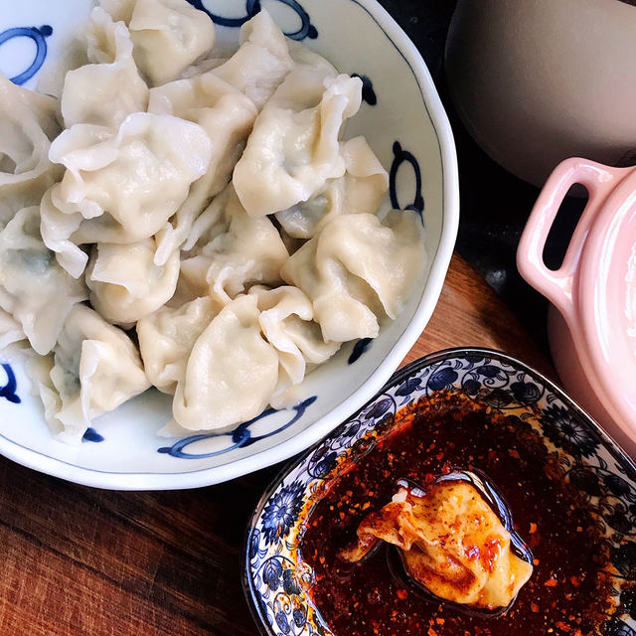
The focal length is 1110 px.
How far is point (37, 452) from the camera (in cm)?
33.8
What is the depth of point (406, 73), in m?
0.356
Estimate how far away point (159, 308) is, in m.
0.364
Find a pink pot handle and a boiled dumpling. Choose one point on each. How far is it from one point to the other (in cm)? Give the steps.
Pink pot handle: at (545, 222), depth ≈ 38.0 cm
Boiled dumpling: at (222, 134), depth ≈ 35.4 cm
Gap in the image plane ≈ 11.1 cm
Depth gap = 38.0 − 35.4 = 2.6 cm
Straight-line distance = √(gap in the image plane² + depth gap²) = √(11.1² + 2.6²) = 11.4 cm
